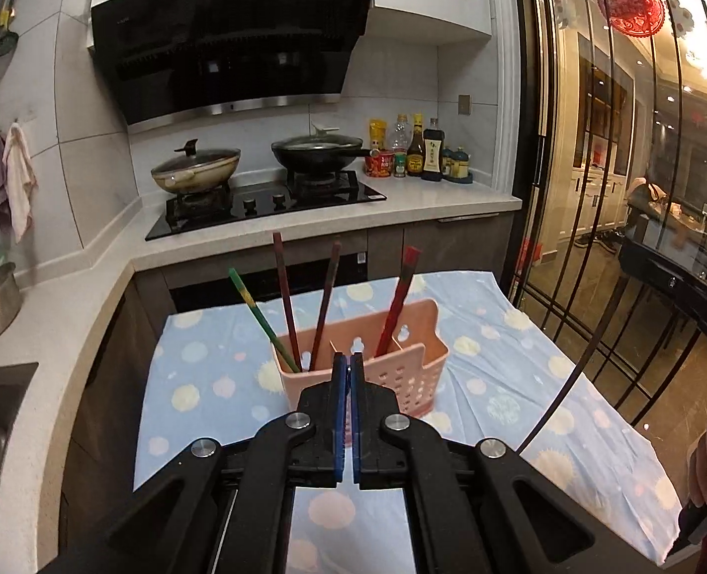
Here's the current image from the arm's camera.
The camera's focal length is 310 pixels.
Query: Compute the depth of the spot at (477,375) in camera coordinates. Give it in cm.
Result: 42.1 cm
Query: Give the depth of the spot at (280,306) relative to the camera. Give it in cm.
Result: 55.0 cm
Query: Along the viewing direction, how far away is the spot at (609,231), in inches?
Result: 110.2 in
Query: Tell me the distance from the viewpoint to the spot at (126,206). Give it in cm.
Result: 89.8 cm
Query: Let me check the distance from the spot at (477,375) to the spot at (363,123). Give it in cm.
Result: 120.5 cm
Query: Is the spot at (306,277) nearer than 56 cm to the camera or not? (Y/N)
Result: N
